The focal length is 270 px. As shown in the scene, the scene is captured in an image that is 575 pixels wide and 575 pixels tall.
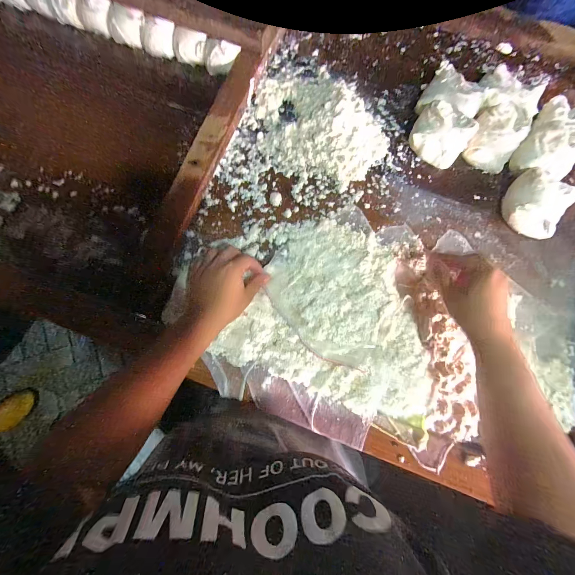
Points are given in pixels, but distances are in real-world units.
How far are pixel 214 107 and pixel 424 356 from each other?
18.37 inches

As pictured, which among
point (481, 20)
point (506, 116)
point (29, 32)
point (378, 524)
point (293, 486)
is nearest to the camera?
point (378, 524)

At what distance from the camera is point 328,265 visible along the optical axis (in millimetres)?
387

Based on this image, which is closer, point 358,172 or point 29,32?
point 358,172

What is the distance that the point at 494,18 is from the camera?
18.34 inches

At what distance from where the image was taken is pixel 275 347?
0.356 metres

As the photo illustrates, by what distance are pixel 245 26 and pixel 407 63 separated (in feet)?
0.933

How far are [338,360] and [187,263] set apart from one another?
0.252m

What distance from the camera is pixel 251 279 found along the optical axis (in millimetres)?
379

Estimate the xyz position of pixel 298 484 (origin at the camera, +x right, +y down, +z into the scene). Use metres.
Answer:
(0.009, 0.166, 0.228)

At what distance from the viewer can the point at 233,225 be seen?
0.407 meters

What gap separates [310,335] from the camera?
0.358 m

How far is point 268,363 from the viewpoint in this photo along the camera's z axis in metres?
0.350

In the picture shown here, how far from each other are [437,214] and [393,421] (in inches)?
12.15

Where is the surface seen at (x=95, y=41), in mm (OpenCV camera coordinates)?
(-349, -447, 491)

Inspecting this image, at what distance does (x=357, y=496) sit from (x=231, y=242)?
12.82 inches

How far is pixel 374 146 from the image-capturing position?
435mm

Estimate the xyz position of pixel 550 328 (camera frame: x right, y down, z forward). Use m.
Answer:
(0.366, 0.057, 0.375)

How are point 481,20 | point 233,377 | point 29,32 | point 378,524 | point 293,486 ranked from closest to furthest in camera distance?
point 378,524 → point 293,486 → point 233,377 → point 481,20 → point 29,32

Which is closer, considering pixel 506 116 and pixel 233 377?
pixel 233 377

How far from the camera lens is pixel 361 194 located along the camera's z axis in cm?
42.3

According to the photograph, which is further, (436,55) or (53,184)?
(436,55)

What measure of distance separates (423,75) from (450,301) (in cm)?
42.4
